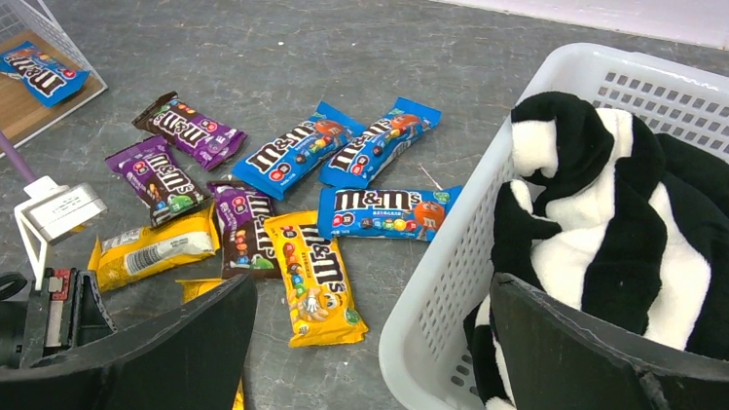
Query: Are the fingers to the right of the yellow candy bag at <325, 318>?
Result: yes
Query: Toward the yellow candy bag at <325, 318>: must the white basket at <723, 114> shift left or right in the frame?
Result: left
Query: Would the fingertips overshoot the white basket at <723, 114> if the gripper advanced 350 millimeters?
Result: yes
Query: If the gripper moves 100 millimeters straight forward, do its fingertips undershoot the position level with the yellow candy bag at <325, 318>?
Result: no
